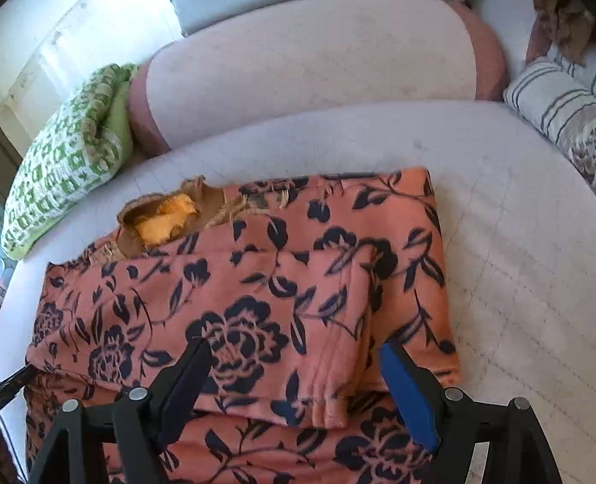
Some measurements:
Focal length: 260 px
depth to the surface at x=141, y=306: 201 mm
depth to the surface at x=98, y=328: 197 mm
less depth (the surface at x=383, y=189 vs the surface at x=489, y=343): the surface at x=489, y=343
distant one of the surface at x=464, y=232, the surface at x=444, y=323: the surface at x=464, y=232
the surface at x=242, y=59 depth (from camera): 361 mm
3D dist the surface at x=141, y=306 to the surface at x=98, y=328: 67 mm
